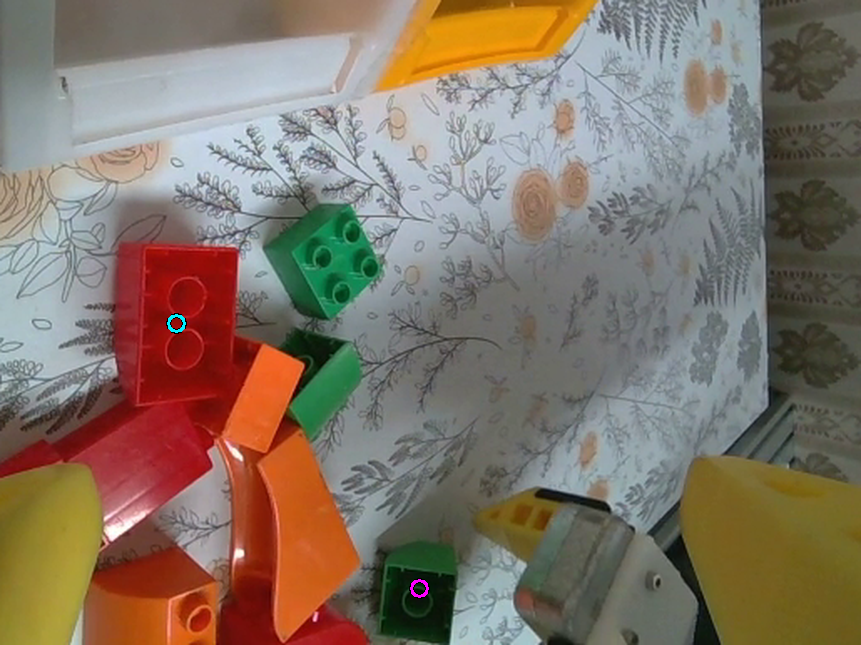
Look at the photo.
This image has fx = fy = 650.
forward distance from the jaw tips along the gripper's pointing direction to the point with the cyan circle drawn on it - 10.1 cm
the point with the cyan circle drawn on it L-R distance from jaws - left by 6.4 cm
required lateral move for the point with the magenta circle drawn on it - right
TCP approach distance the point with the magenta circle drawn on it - 12.4 cm
